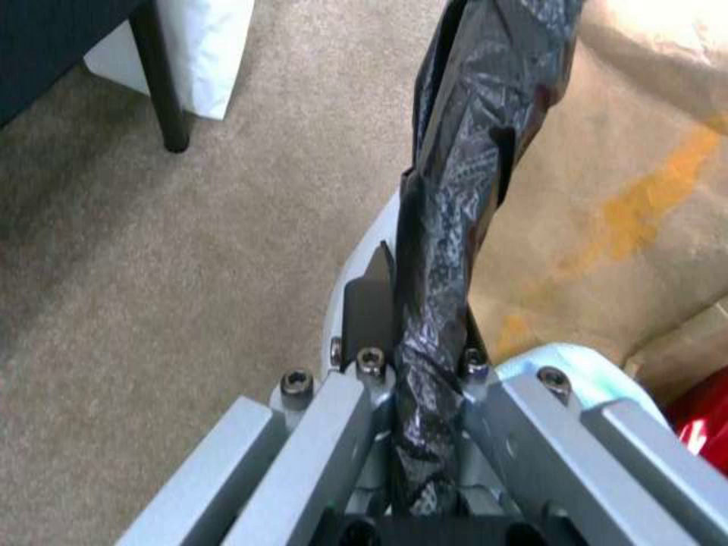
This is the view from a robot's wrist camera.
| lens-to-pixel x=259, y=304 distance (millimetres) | 412 |
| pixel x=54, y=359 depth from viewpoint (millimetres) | 345 |
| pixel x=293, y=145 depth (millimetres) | 459 |
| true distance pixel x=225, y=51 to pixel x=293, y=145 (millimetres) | 116 |
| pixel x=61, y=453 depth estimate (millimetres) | 334 |
